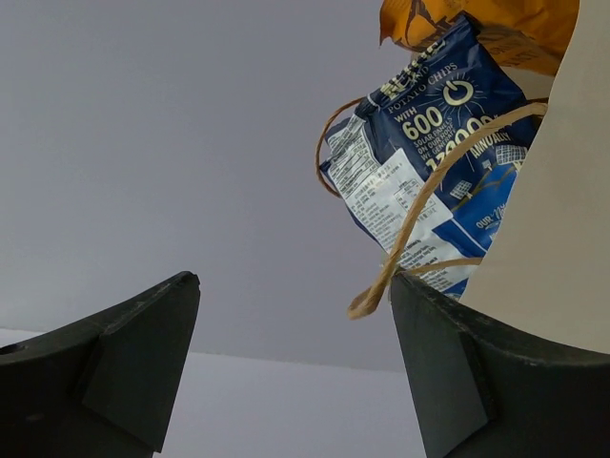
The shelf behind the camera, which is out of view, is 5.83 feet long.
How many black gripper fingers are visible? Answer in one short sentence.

Two black gripper fingers are visible.

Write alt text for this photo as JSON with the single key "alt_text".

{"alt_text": "Two black gripper fingers near a pale carrier with tan cord handles, holding snack packets against a plain grey background."}

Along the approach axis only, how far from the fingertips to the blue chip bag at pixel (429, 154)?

Roughly 0.088 m.

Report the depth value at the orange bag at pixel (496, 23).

About 0.180 m.

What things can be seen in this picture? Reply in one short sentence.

There is a blue bag of potato chips, an orange packet, a pale bag or container with tan cord handles, and two black gripper fingers.

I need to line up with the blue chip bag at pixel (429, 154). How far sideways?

0.076 m right or so.

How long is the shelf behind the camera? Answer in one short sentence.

The shelf behind the camera is 5.83 feet long.

